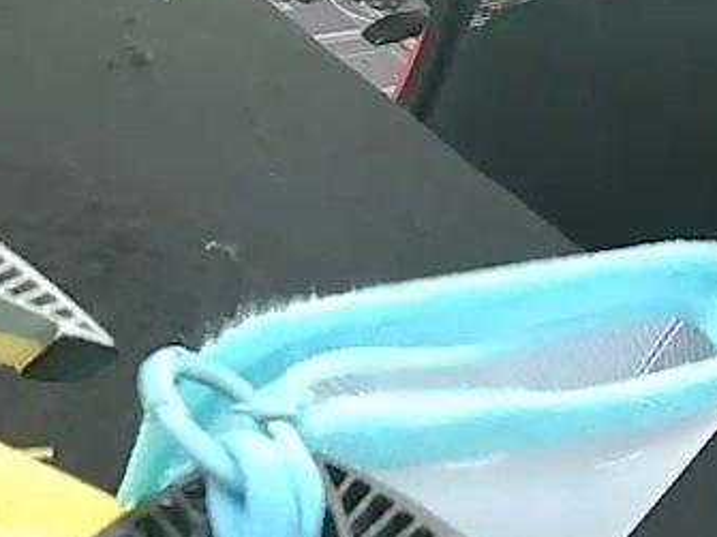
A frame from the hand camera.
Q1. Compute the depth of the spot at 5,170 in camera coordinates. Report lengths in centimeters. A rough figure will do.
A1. 48

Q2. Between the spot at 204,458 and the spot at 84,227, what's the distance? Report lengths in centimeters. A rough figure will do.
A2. 37

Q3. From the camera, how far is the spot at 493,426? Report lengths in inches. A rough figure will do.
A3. 7

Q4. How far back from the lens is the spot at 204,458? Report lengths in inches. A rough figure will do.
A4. 5

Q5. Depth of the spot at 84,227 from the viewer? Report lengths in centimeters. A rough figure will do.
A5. 46

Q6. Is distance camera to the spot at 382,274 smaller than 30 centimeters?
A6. no

